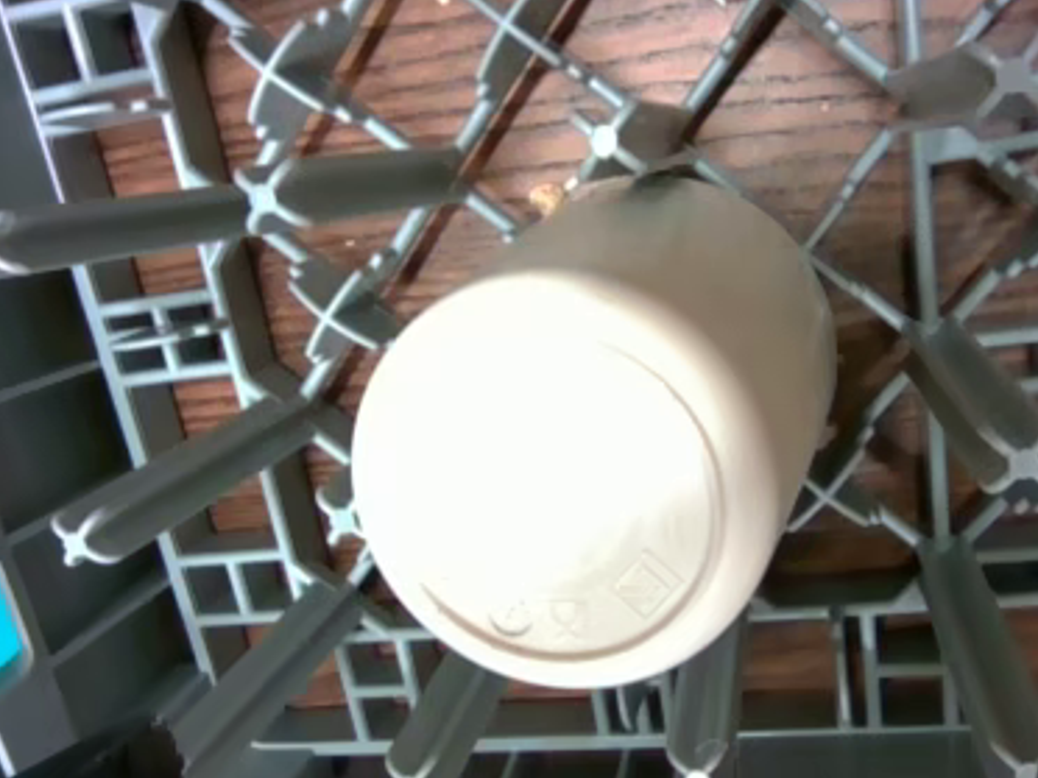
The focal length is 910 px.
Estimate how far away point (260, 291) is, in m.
0.236
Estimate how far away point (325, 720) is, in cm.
27.0
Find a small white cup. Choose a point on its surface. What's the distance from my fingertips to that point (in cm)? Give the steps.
Where the fingertips would meet: at (609, 766), depth ≈ 9.5 cm
Small white cup: at (565, 467), depth ≈ 11.0 cm
Forward = object depth − fingertip depth = 11.0 − 9.5 = 1.5 cm
Right of the fingertips ≈ -0.5 cm
Down from the fingertips ≈ -3.1 cm
Total distance = √(forward² + right² + down²) = √(1.5² + (-0.5)² + (-3.1)²) = 3.5 cm
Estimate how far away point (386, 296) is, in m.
0.227
